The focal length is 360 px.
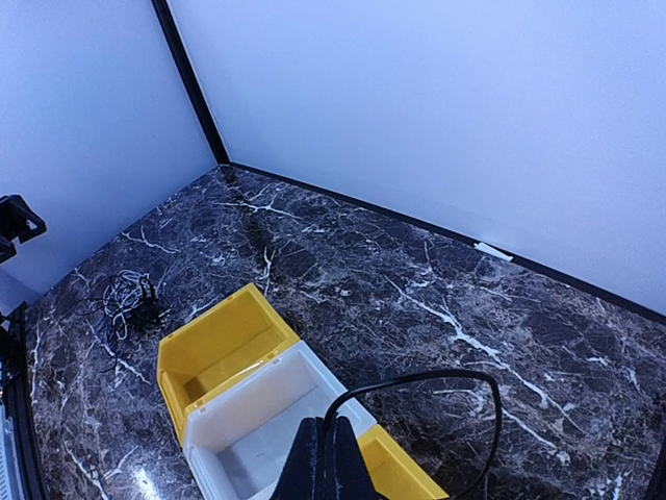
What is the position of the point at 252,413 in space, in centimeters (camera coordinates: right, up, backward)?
(-7.5, -17.1, -34.5)

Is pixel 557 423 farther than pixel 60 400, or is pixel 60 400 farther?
pixel 60 400

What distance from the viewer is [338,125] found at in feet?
1.977

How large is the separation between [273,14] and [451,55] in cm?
34.2

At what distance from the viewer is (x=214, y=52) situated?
73.0 cm

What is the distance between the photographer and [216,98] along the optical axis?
852 mm

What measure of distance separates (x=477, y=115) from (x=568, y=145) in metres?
0.122

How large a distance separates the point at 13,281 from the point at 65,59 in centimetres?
58.5

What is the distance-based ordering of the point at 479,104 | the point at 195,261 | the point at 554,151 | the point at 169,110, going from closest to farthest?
the point at 554,151, the point at 479,104, the point at 195,261, the point at 169,110

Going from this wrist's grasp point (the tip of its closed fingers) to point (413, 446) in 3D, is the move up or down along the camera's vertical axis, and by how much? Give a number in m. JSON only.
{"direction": "down", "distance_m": 0.142}

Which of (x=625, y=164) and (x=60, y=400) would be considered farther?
(x=60, y=400)

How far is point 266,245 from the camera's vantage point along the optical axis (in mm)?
625

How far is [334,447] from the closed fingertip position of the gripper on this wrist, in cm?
2.0

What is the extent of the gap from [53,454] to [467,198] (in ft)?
2.425

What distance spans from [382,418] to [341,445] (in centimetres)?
30.4

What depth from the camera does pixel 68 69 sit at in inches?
25.28

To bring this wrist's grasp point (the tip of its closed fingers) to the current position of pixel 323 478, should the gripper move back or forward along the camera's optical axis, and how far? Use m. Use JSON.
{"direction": "back", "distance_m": 0.028}

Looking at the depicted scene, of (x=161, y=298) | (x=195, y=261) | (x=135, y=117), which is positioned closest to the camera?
(x=161, y=298)

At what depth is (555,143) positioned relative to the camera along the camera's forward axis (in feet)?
1.120

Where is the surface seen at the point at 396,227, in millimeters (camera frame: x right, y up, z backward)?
(120, 38, -572)

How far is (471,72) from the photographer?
1.206 feet

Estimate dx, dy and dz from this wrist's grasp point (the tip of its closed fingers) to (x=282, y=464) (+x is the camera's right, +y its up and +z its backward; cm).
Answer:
(-4.3, -17.0, -23.2)

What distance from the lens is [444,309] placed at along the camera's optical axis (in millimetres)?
428

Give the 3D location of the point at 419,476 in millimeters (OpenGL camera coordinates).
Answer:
(72, -168, -222)

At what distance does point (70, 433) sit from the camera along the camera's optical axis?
39.7 centimetres

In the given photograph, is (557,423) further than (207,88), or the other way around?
(207,88)

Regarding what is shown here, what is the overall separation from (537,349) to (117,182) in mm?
983
